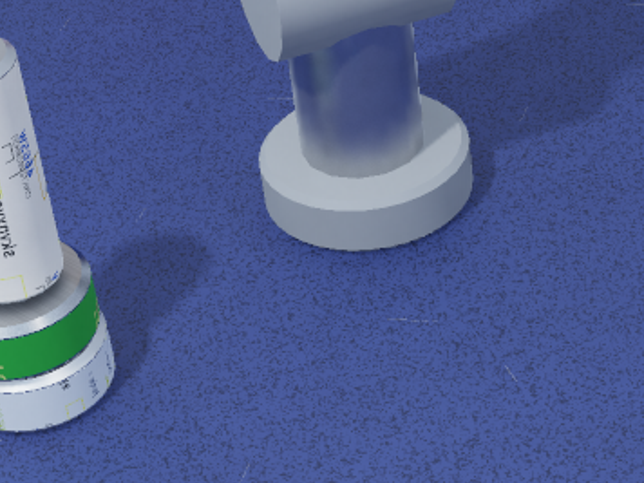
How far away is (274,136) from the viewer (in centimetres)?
124.2

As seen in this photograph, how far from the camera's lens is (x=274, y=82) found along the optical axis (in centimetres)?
135.4

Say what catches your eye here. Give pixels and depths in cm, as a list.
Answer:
- can (18, 326): 107.1 cm

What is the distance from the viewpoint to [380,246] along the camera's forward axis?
3.929ft

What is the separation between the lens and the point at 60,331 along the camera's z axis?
1.082 m

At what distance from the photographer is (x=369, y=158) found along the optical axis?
1.193 metres

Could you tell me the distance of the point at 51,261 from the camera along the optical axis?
3.552ft

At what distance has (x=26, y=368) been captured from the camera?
108.3 centimetres

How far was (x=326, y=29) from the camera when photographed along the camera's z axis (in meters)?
1.127
